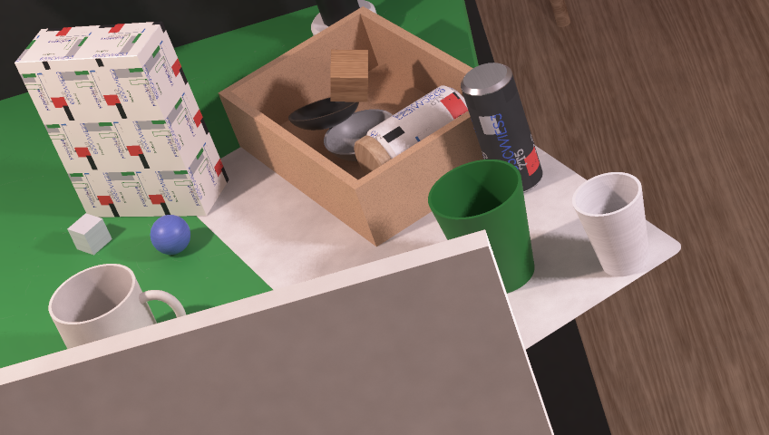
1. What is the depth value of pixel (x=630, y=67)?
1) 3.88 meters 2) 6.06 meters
1
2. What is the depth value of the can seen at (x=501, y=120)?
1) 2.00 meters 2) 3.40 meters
1
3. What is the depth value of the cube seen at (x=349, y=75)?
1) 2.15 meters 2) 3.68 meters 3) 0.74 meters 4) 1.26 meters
1
